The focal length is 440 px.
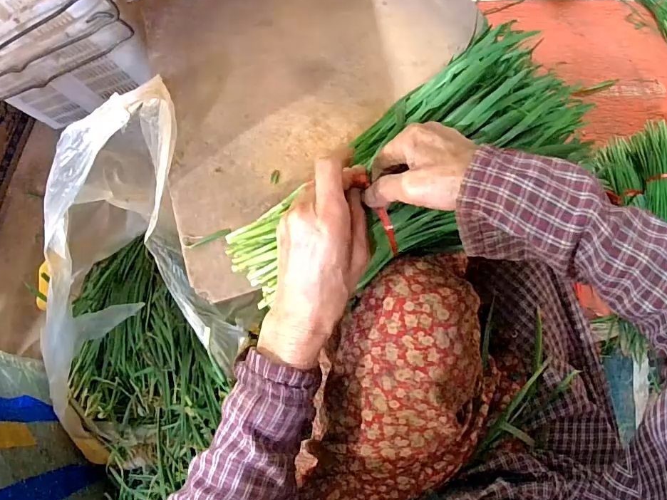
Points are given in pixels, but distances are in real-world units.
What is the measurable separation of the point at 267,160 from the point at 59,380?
517 millimetres

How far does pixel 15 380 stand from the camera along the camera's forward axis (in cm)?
60.8

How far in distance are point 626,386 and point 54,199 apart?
1.004 metres

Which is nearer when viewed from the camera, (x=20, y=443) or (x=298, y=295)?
(x=298, y=295)

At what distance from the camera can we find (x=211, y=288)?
1.431 ft

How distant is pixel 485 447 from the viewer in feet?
1.299

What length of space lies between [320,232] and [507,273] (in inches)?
11.65

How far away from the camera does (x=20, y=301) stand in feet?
2.943

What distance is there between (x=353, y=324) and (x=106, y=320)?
1.598 feet

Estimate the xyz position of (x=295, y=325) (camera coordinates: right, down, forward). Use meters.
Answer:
(-0.027, 0.055, 0.316)

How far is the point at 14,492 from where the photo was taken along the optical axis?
0.424 m

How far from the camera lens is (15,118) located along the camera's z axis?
3.052 feet

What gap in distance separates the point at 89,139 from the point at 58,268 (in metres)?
0.228

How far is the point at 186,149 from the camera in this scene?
0.470 m

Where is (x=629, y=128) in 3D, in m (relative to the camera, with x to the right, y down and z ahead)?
(0.675, -0.260, 0.794)

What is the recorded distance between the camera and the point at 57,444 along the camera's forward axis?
601 mm

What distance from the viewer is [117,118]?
34.6 centimetres

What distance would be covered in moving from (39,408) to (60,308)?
9.22 inches

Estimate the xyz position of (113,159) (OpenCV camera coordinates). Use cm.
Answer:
(-28.9, -11.9, 52.0)
